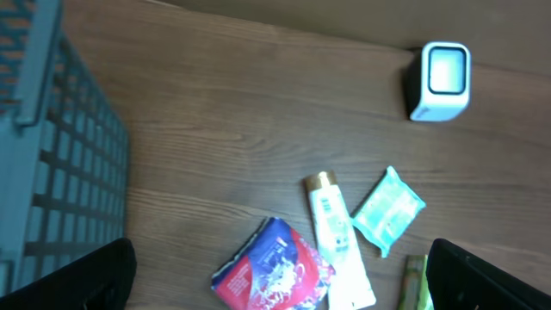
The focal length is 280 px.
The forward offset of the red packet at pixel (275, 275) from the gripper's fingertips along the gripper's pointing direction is 19.5 cm.
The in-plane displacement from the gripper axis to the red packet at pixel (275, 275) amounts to 0.2 cm left and 23.6 cm down.
